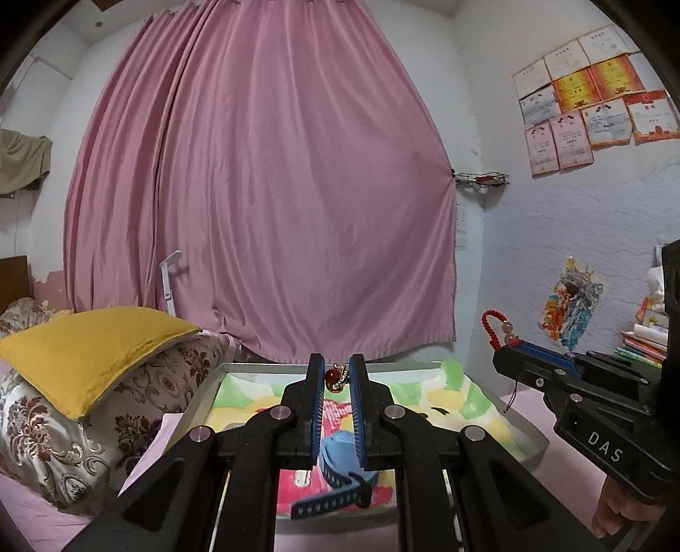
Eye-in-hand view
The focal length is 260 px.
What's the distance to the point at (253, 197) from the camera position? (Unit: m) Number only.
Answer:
1.165
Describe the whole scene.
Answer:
A wide-angle view shows a bedroom with a pink curtain, patterned bedding with a yellow cushion, and a wall decorated with certificates. A grey tray with a colourful cartoon-like lining sits in the middle, with a coiled blue strap in it. A black gripper reaches over the tray, and another black gripper held by a hand is at the right, with a beaded red loop at its tip.
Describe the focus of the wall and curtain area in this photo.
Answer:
Fairly sharp, slightly soft
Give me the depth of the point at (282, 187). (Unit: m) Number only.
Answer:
1.155
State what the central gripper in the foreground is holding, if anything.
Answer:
A small item with a dark red bead
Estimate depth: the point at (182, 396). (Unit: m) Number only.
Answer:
0.545
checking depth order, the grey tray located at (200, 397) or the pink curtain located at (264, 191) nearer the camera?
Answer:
grey tray
